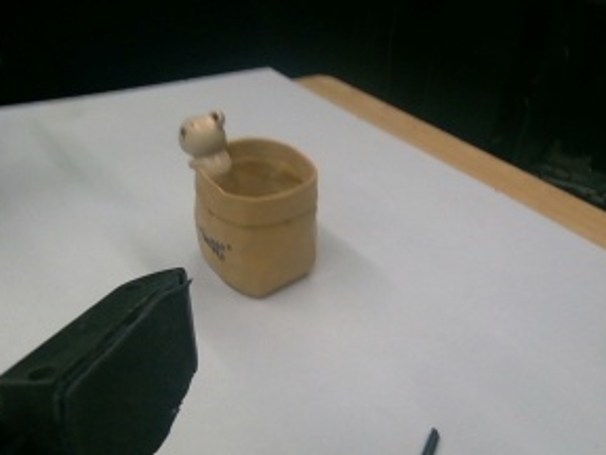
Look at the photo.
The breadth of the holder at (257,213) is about 7.8 centimetres.
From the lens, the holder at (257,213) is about 25.7 centimetres away.
